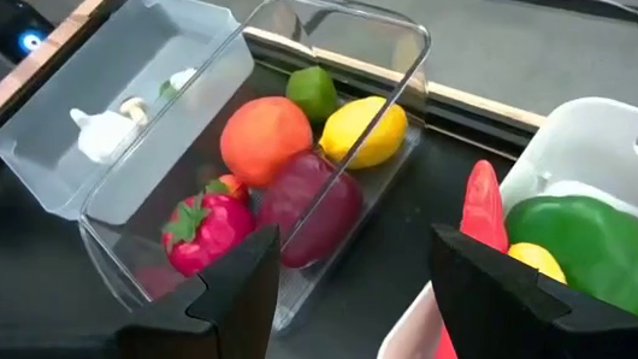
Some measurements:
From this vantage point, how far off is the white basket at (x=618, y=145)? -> It's about 8.5 in away.
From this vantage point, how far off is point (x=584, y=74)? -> It's about 48.3 in away.
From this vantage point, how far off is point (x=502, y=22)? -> It's about 56.3 in away.
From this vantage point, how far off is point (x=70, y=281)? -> It's about 15.3 in away.
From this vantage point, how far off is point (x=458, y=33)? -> It's about 58.1 in away.
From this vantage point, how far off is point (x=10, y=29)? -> It's about 66.5 in away.
